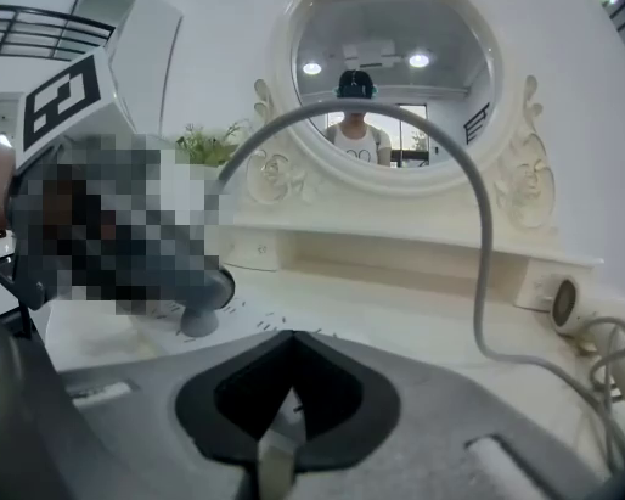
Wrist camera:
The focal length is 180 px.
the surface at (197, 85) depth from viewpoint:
41.1 cm.
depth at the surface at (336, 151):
31.7 cm.
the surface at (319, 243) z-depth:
37.2 cm.
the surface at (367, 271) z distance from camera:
32.3 cm.
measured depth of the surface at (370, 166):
30.5 cm.
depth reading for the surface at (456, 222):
28.5 cm.
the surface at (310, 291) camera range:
25.6 cm.
